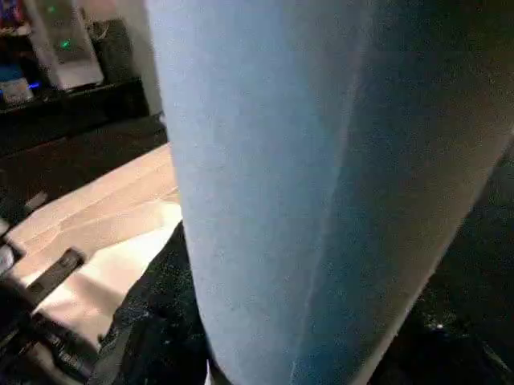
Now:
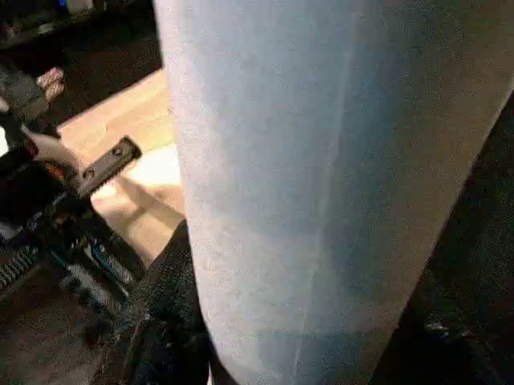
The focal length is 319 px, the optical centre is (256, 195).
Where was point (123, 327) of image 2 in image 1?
on the gripper
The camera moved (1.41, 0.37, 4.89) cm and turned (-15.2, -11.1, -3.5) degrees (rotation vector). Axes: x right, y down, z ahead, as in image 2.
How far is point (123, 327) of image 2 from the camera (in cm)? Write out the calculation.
Match in image 1: it moves with the camera, so can't triangulate
Depth by eye ≈ 6.8 cm
